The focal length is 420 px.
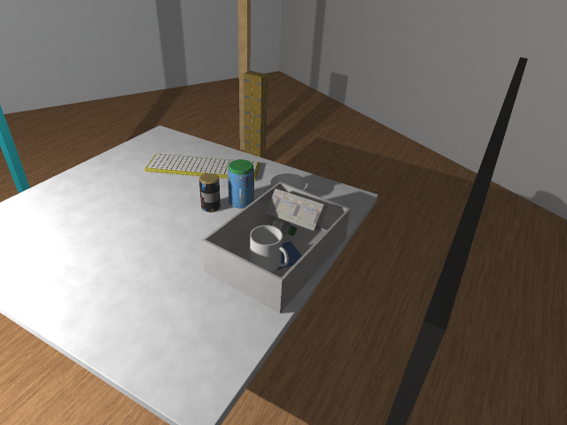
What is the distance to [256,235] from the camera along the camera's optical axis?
121.7cm

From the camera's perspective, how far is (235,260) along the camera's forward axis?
3.574 feet

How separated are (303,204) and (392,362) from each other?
101.1cm

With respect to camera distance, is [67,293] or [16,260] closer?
[67,293]

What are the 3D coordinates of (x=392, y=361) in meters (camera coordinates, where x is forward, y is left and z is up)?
(1.884, -0.488, -0.672)

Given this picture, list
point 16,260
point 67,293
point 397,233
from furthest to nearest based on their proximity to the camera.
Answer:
point 397,233 → point 16,260 → point 67,293

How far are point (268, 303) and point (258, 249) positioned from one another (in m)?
0.152

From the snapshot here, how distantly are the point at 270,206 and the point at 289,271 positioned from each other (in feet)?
1.087

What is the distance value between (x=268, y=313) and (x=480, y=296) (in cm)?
160.0

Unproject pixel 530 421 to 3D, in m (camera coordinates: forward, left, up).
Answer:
(1.689, -0.995, -0.841)

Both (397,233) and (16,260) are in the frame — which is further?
(397,233)

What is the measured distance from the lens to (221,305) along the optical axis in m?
1.104

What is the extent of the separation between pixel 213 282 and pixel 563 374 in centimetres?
169.5

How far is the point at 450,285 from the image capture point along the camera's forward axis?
0.416 metres

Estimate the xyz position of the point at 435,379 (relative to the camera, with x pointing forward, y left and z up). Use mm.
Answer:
(1822, -661, -726)

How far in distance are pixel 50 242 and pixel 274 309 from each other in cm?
72.5

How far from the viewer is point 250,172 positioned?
4.574 feet

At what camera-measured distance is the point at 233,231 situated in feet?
4.072

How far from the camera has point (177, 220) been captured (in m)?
1.389

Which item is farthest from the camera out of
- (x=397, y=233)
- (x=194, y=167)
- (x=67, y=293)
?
(x=397, y=233)

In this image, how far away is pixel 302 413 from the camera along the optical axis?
167.1 cm

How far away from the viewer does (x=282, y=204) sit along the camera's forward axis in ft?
4.312
